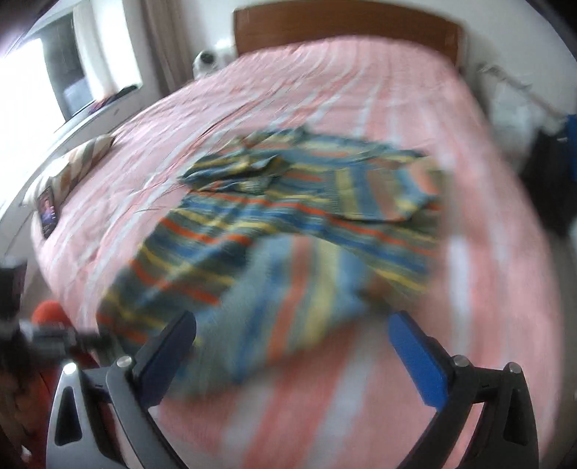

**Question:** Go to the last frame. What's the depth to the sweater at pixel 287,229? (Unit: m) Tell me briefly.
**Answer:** Roughly 0.275 m from the viewpoint.

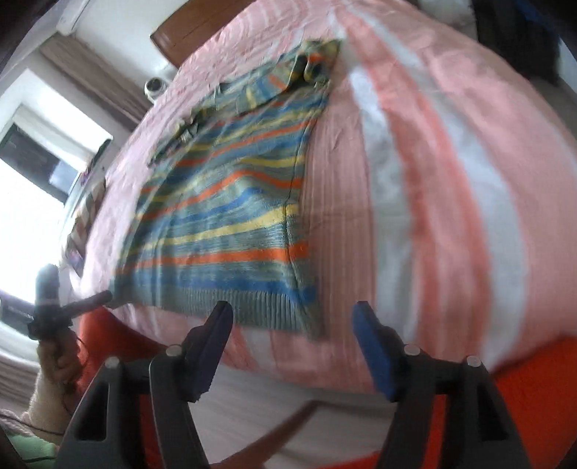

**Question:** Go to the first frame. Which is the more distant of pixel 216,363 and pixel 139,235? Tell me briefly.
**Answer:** That's pixel 139,235.

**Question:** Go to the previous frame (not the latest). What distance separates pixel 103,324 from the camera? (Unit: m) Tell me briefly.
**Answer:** About 0.186 m.

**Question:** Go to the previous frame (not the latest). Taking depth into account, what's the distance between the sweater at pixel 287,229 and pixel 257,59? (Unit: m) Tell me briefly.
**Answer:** My estimate is 1.636 m.

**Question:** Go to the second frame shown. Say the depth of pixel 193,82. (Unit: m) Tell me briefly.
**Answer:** I'd say 0.737 m.

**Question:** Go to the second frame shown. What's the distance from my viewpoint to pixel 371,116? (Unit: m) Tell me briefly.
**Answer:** About 0.197 m.

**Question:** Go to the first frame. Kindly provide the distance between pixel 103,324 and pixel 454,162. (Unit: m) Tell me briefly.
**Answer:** Around 0.620 m.

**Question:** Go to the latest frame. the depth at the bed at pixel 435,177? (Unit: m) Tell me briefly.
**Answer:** Maybe 0.140 m.

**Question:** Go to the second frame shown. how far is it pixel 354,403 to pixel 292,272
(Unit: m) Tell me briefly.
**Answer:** Just about 0.607 m.

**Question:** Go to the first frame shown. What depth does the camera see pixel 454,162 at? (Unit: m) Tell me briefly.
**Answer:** It's 0.347 m away.

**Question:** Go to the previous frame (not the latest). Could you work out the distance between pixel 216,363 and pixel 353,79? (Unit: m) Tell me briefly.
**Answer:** Roughly 1.099 m.

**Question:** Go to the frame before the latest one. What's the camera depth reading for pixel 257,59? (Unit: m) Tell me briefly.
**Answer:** I'd say 1.286 m.

